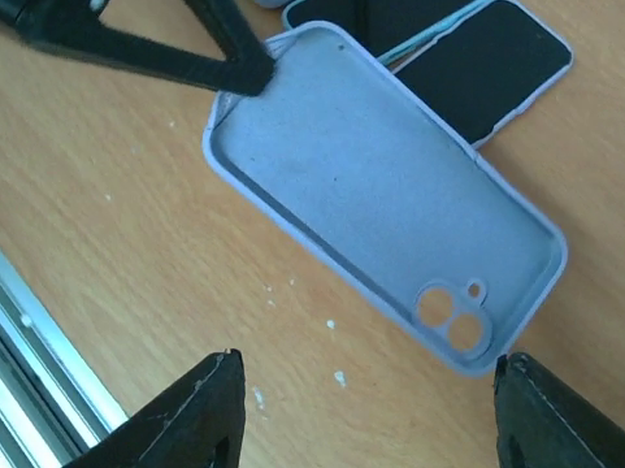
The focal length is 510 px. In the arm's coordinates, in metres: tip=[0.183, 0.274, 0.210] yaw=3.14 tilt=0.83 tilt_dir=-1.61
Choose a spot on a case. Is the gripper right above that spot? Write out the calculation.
Case: pixel (335, 151)
Going straight down, the gripper lands at: (353, 393)
Gap right in the picture ~ -0.010 m
Gap up in the picture ~ 0.090 m
Picture right, in the arm's axes = (cos(yaw), sin(yaw)) = (cos(3.14), sin(3.14)) = (-1.000, 0.002)
Picture up, in the arm's axes = (-sin(yaw), cos(yaw)) = (-0.002, -1.000)
Move = gap right * picture right + gap up * picture up = -0.010 * (-1.000, 0.002) + 0.090 * (-0.002, -1.000) = (0.010, -0.090) m
Goal = tip + move = (0.183, 0.274) + (0.010, -0.090) = (0.193, 0.184) m
Distance to move = sqrt(0.010**2 + (-0.090)**2) = 0.091 m
Lined up (within 0.02 m)? 0.091 >= 0.02, so no
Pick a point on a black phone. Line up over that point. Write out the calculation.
Black phone: pixel (486, 69)
Going straight down, the gripper lands at: (353, 393)
Gap right in the picture ~ 0.086 m
Gap up in the picture ~ 0.203 m
Picture right, in the arm's axes = (cos(yaw), sin(yaw)) = (cos(3.14), sin(3.14)) = (-1.000, 0.002)
Picture up, in the arm's axes = (-sin(yaw), cos(yaw)) = (-0.002, -1.000)
Move = gap right * picture right + gap up * picture up = 0.086 * (-1.000, 0.002) + 0.203 * (-0.002, -1.000) = (-0.086, -0.203) m
Goal = tip + move = (0.183, 0.274) + (-0.086, -0.203) = (0.097, 0.071) m
Distance to move = sqrt((-0.086)**2 + (-0.203)**2) = 0.220 m
Lined up before the move (within 0.02 m)? 0.220 >= 0.02, so no
